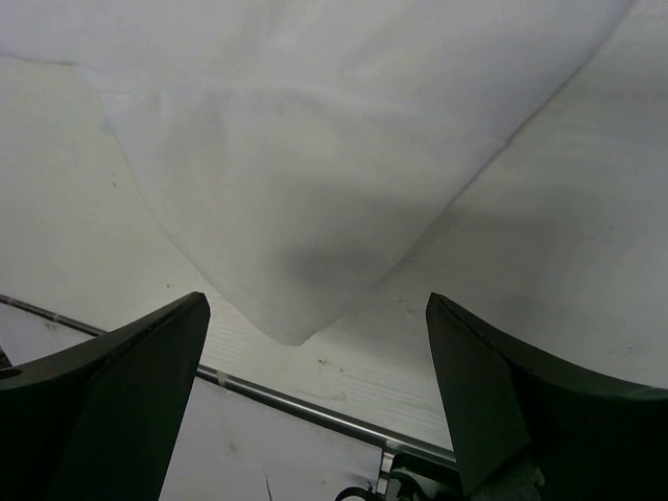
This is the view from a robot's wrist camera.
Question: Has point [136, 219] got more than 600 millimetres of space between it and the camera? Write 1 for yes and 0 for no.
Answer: 0

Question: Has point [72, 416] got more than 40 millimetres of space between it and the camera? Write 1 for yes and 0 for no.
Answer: 1

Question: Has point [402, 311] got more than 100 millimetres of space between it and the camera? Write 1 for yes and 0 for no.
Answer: 1

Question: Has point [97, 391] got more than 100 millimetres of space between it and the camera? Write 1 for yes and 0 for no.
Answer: 0

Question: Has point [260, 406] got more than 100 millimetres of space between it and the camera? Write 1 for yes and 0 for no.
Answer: 1

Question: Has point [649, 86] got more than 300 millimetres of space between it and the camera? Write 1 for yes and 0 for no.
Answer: 0

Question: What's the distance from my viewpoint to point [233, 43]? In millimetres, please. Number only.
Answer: 160

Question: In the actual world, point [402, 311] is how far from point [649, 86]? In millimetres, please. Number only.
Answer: 128

